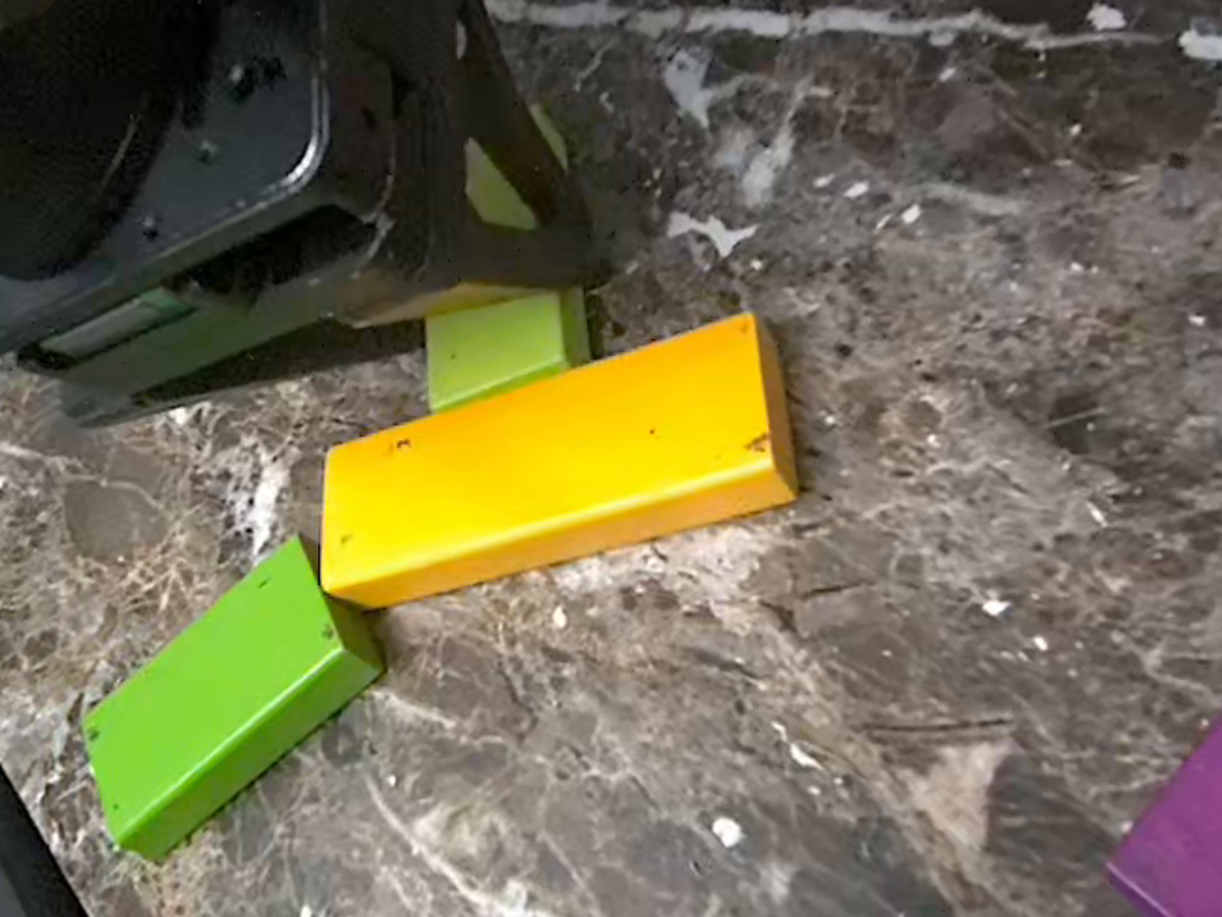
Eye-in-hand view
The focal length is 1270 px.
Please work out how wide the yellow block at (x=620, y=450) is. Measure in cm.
3

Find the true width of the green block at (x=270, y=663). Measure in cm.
3

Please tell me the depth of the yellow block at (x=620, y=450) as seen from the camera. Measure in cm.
22

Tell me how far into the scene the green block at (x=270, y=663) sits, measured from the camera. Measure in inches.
10

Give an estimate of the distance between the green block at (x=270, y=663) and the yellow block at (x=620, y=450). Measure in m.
0.08

